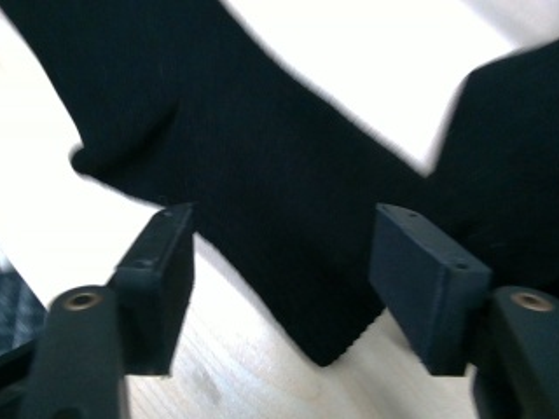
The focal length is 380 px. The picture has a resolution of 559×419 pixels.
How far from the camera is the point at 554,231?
11.4 cm

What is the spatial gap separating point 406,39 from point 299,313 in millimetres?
112

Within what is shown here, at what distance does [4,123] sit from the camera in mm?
165

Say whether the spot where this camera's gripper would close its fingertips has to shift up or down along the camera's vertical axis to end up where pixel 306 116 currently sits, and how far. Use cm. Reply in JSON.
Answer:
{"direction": "up", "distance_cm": 4.3}

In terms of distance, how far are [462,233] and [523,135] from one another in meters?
0.04

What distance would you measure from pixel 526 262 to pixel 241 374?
0.331 ft

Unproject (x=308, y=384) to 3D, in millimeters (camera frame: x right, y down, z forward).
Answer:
(10, 64, 139)

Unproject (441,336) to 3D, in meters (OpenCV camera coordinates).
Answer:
(0.030, 0.024, 0.074)

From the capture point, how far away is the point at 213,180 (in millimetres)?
149

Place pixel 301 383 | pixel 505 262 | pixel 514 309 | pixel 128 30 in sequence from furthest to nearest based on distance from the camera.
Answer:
pixel 128 30 > pixel 301 383 > pixel 505 262 > pixel 514 309

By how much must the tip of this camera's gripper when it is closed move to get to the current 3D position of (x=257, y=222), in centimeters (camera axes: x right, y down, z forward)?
(-0.9, -0.1, 3.3)

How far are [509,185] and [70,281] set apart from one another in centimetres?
16.6

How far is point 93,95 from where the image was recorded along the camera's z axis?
0.16m

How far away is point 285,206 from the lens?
0.15m

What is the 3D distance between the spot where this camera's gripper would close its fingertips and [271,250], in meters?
0.03

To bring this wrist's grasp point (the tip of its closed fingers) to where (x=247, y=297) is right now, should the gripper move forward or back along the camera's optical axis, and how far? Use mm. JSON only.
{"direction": "forward", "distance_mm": 32}

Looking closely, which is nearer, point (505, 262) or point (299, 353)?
point (505, 262)

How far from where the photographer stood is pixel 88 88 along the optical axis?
161 millimetres

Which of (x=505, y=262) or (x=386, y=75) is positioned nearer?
(x=505, y=262)

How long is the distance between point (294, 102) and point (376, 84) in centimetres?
3.2

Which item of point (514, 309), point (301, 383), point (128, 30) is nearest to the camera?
point (514, 309)

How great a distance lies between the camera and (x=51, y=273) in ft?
0.51

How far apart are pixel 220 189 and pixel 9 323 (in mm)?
134

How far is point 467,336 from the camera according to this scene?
0.242 feet

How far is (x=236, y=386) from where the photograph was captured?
14.2cm

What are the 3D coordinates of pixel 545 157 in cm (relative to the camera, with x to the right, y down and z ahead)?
(7.9, -1.5, 11.8)
